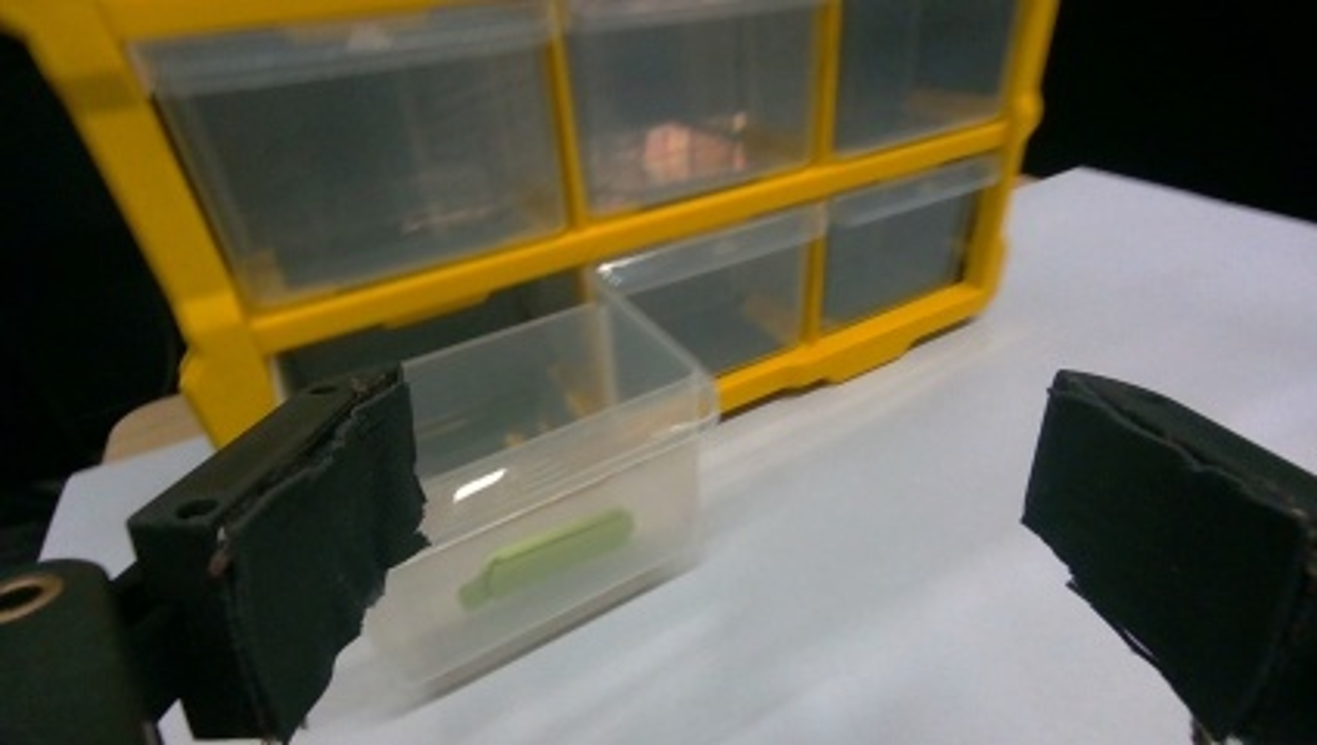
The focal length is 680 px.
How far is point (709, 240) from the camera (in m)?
0.29
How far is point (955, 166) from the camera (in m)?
0.34
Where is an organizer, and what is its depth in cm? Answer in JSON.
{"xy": [371, 159], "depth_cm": 21.9}
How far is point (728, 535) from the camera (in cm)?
28.7
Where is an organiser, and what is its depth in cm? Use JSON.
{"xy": [532, 448], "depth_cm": 18.4}
